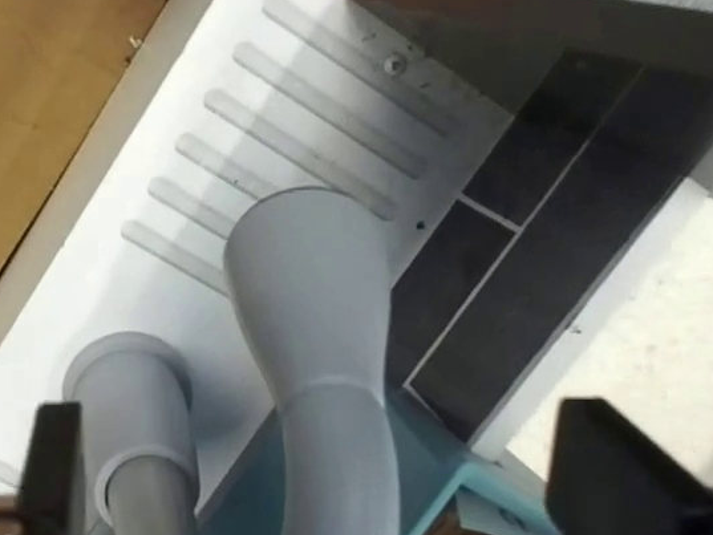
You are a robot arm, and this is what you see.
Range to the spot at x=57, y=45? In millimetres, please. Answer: roughly 413 millimetres
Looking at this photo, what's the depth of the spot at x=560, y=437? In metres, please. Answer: roughly 0.171 metres
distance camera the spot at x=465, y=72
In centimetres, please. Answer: roughly 35.0 centimetres
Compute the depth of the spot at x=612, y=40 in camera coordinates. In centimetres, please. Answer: roughly 21.1 centimetres
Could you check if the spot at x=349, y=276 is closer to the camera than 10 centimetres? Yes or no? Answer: no
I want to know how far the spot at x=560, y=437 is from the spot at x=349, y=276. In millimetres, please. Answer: roughly 55 millimetres
